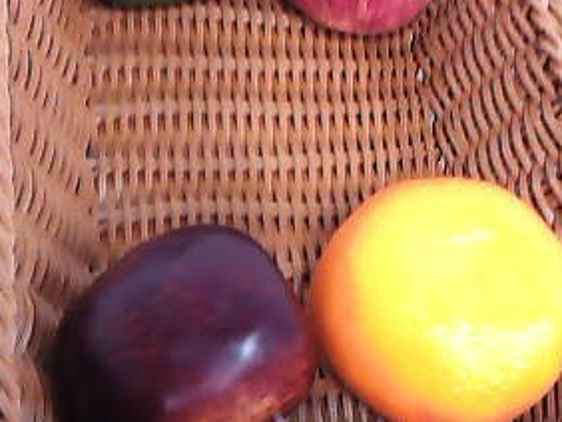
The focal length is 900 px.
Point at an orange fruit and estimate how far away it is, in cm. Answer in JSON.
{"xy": [445, 291], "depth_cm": 24.3}
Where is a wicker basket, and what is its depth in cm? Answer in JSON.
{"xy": [120, 126], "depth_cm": 31.8}
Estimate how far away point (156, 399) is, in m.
0.22
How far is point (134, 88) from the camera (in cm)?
32.8
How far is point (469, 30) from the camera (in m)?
0.34
